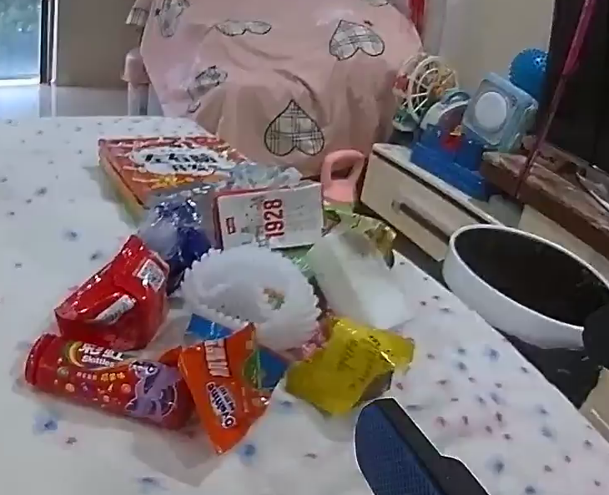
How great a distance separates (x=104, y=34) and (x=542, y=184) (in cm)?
314.1

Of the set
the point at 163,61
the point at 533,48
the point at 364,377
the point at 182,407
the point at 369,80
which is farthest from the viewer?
the point at 163,61

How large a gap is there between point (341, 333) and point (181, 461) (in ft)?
0.357

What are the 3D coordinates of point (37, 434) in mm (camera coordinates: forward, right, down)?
(215, -126, 94)

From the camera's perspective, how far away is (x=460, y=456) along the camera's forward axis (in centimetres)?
27.1

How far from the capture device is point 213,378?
240 millimetres

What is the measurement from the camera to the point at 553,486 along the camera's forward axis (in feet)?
0.858

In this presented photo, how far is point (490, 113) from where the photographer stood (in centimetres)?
144.0

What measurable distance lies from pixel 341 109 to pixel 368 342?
1472 millimetres

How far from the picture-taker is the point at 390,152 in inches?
64.28

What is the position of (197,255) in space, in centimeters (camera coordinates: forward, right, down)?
(34.6, -7.3, 0.6)

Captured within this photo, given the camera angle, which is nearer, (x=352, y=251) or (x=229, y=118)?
(x=352, y=251)

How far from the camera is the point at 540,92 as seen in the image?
1.331m

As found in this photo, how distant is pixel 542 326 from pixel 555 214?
0.835 metres

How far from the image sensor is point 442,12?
1.680m

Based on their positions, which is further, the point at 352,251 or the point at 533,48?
the point at 533,48

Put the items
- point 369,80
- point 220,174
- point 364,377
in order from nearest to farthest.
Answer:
point 364,377, point 220,174, point 369,80

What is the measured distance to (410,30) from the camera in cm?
173.4

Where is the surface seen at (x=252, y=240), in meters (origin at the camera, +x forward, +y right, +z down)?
(0.382, -0.039, -0.005)

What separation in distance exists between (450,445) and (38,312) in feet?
0.893

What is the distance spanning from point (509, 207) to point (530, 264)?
810 mm

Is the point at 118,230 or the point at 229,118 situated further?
the point at 229,118

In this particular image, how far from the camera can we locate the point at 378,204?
1.694 meters
